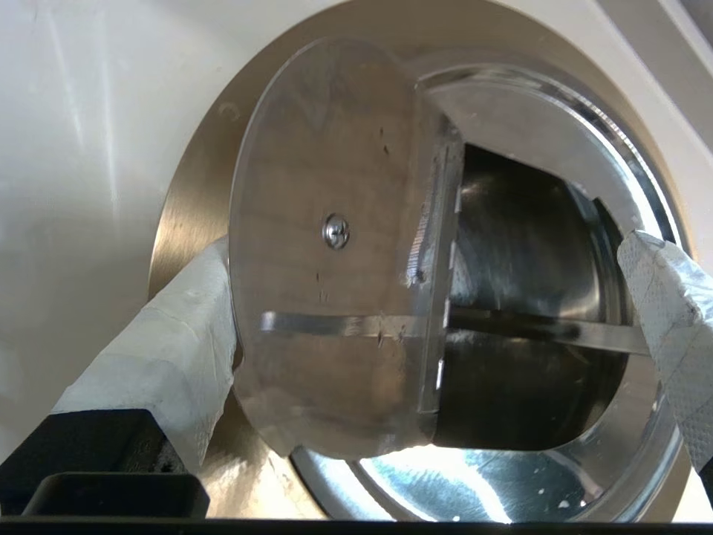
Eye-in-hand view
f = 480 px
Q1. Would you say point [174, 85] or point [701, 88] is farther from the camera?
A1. Point [701, 88], it's more distant.

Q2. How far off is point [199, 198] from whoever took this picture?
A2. 0.170 metres from the camera.

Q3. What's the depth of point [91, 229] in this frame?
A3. Estimated at 0.166 metres.

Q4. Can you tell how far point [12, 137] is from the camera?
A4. It's about 0.161 metres away.

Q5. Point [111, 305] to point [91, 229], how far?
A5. They're about 0.026 metres apart.

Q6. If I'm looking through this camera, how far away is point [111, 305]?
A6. It's roughly 0.168 metres from the lens.

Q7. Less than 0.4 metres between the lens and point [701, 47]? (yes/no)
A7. yes

